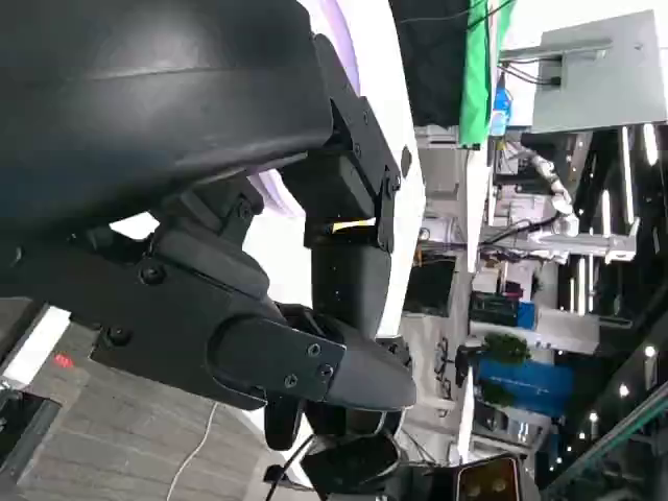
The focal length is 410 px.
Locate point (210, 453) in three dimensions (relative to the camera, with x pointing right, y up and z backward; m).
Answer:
(-0.500, -0.784, -1.580)

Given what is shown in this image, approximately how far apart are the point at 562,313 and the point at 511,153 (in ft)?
9.845

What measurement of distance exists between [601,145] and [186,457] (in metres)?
5.061

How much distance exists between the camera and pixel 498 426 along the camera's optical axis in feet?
15.538

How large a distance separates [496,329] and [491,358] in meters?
0.360

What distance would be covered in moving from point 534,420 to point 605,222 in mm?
2332

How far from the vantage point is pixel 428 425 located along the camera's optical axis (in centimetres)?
330.0

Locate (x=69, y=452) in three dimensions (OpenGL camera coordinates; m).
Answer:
(-0.709, -0.529, -1.067)

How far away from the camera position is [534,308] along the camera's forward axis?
476.9 cm

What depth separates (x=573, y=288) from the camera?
185.63 inches

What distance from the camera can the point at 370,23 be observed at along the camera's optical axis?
0.506 m

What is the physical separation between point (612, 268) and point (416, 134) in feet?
14.867

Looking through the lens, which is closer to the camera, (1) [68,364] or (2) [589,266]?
(1) [68,364]

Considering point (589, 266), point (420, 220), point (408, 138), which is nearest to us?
point (408, 138)

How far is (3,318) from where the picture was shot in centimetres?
86.5

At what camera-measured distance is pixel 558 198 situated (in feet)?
7.708

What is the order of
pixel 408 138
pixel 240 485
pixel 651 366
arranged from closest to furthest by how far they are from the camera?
pixel 408 138 < pixel 240 485 < pixel 651 366

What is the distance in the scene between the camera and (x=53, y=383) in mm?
1018

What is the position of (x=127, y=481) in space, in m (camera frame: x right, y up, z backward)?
(-0.646, -0.705, -1.240)

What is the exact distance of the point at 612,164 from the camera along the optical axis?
14.747 feet

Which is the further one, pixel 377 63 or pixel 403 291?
pixel 403 291

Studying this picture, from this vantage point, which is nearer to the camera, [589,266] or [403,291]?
[403,291]

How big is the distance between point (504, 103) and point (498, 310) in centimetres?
402.6
